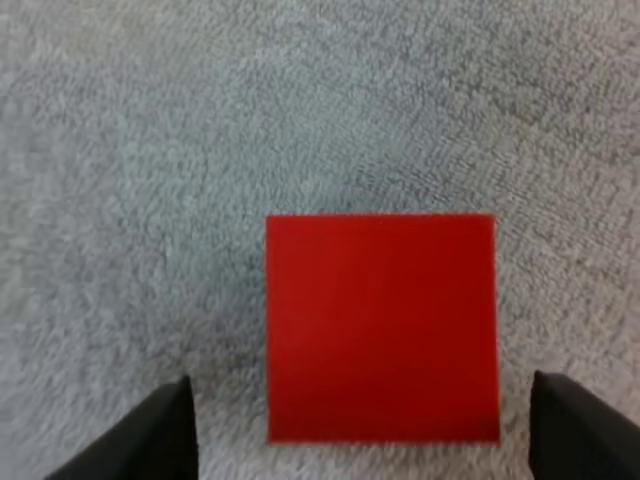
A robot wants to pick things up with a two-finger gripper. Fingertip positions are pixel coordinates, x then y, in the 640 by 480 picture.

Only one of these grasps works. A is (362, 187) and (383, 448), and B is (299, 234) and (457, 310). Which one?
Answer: A

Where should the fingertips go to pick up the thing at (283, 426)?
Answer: [[229, 316], [506, 315]]

